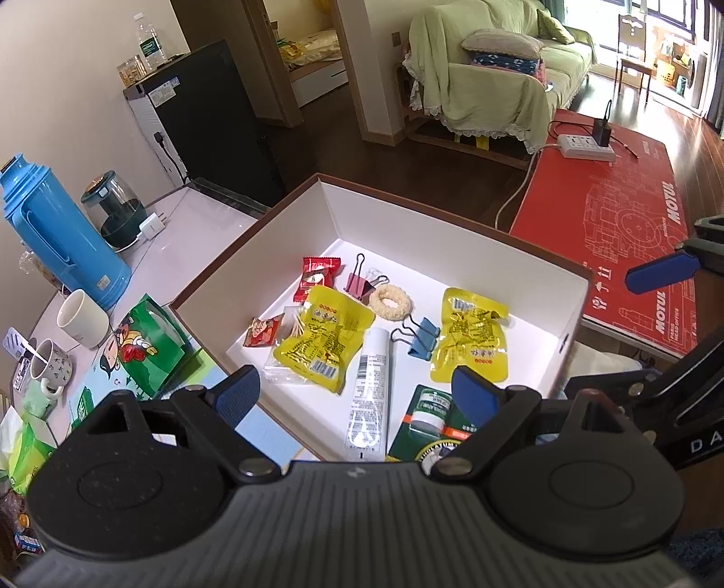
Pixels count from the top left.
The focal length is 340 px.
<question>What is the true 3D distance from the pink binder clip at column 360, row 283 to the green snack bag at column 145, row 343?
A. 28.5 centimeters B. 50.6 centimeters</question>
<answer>A.</answer>
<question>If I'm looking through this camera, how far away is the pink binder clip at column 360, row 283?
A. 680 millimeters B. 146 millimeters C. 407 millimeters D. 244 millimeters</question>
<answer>C.</answer>
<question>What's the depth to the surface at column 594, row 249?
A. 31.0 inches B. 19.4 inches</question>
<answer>B.</answer>
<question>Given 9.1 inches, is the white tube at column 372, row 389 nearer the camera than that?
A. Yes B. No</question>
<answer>B.</answer>
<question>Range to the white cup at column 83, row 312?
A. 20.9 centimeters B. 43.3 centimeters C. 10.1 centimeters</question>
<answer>B.</answer>
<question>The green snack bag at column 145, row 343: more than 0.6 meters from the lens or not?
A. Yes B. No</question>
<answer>B.</answer>
